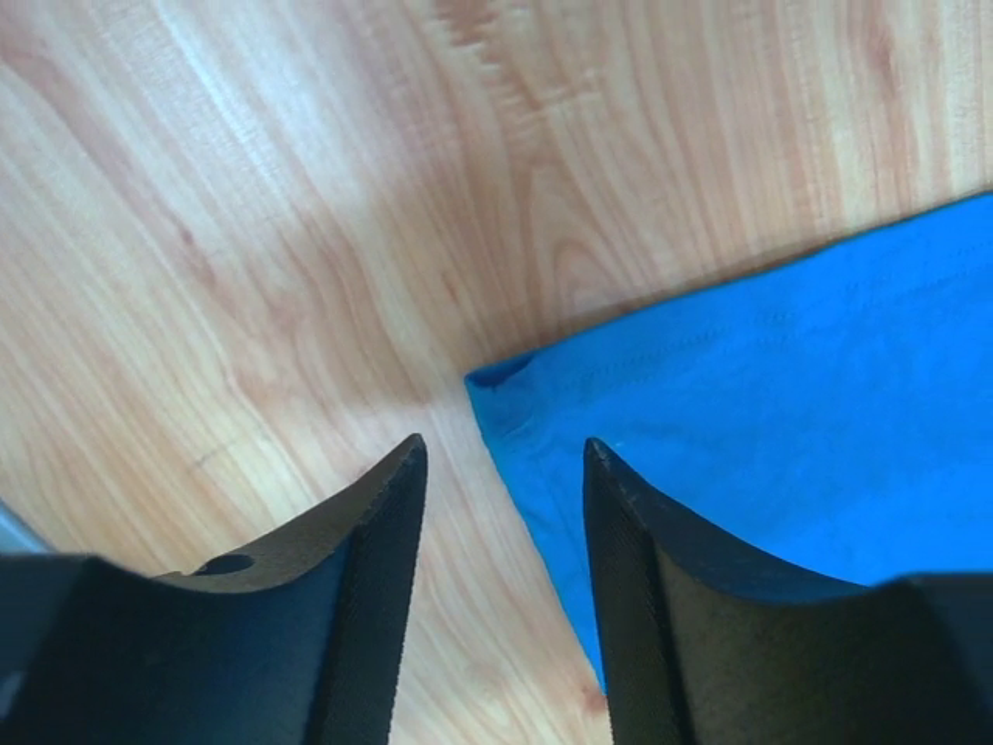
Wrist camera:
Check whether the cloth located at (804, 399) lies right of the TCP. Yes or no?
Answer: Yes
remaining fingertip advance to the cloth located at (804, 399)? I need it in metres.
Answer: 0.028 metres
